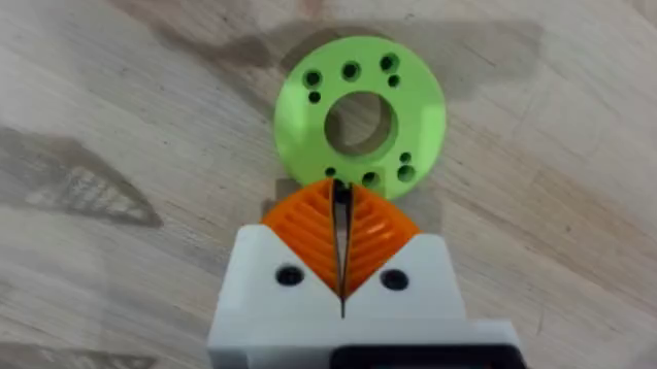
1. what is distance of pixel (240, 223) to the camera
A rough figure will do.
approx. 23 cm
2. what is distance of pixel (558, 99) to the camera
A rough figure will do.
approx. 21 cm
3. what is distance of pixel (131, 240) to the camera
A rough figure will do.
approx. 23 cm
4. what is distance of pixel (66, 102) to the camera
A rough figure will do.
approx. 20 cm
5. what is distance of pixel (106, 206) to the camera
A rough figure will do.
approx. 22 cm
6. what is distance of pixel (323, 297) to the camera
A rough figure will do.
approx. 13 cm
